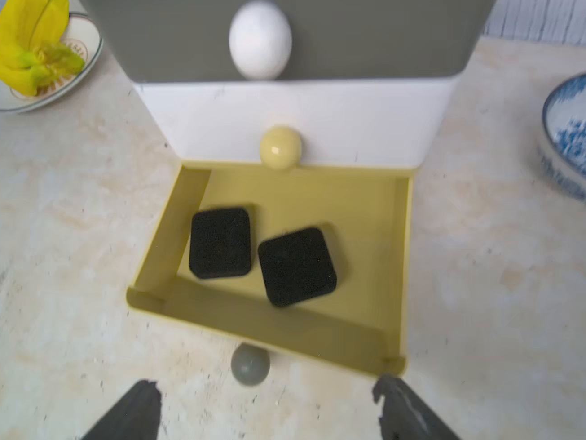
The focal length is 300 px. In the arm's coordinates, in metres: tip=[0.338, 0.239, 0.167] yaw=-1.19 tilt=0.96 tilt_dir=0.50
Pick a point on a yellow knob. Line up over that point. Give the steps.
Yellow knob: pixel (281, 140)
Where the gripper would land: (305, 382)
Offset right in the image: about -0.002 m
Offset up in the image: about 0.124 m
Image right, in the arm's axes = (cos(yaw), sin(yaw)) = (cos(-1.19), sin(-1.19)) = (0.372, -0.928)
Image up, in the arm's axes = (-sin(yaw), cos(yaw)) = (0.928, 0.372)
Move = offset right * image right + offset up * image up = -0.002 * (0.372, -0.928) + 0.124 * (0.928, 0.372) = (0.114, 0.048) m
Target = tip + move = (0.338, 0.239) + (0.114, 0.048) = (0.452, 0.287) m
Length of the move = sqrt(0.114^2 + 0.048^2) = 0.124 m
Lined up before the move (within 0.02 m)? 0.124 >= 0.02, so no
